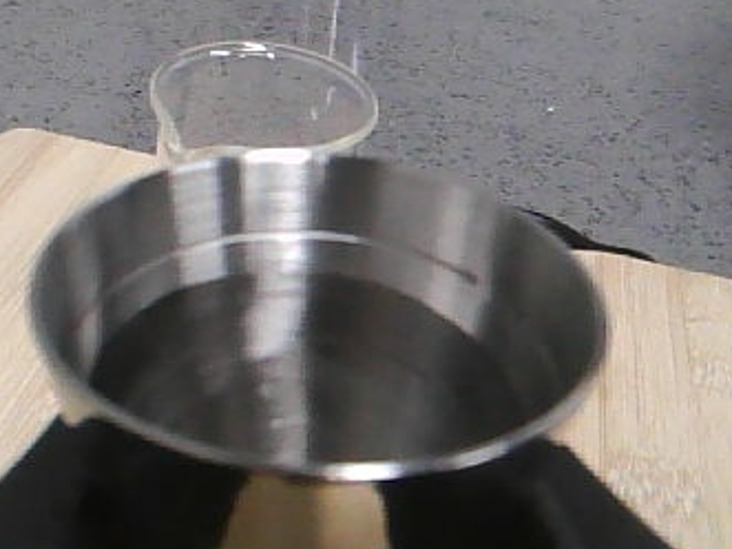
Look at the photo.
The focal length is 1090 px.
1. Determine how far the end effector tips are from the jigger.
Around 0.015m
